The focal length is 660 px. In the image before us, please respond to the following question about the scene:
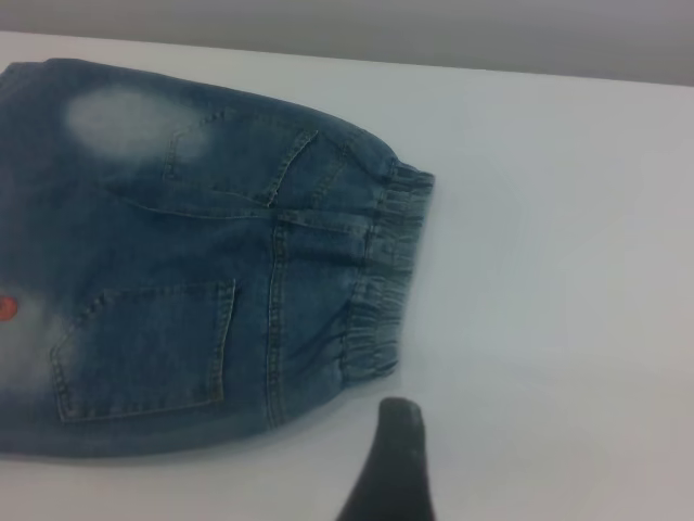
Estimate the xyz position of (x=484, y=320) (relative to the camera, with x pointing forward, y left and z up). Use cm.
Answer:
(51.7, -11.2, -4.3)

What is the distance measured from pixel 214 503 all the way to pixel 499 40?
0.62m

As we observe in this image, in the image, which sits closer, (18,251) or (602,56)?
(18,251)

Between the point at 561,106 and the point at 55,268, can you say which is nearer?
the point at 55,268

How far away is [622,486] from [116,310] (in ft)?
1.25

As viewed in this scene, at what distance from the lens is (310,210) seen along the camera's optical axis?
58.7 cm

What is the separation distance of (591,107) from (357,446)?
44.5 cm

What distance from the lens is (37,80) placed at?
692mm

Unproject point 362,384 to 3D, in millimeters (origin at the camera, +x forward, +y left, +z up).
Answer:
(483, -15, -87)

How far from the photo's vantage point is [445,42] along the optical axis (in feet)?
2.66

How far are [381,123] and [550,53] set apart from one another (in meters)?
0.26

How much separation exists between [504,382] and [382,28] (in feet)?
1.65

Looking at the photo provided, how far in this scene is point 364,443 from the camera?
455mm

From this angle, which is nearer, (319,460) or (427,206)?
(319,460)

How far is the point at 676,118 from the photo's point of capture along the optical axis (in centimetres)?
66.7

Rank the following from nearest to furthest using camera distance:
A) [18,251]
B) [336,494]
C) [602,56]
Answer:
[336,494], [18,251], [602,56]

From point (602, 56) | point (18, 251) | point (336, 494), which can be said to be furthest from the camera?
point (602, 56)

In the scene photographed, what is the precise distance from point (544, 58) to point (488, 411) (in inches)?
19.92

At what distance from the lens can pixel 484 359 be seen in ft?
1.62

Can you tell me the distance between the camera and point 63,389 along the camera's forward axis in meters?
0.47

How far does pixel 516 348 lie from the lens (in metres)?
0.50

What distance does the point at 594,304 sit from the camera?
1.727 ft

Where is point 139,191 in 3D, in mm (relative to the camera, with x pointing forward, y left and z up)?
(603, 184, 68)
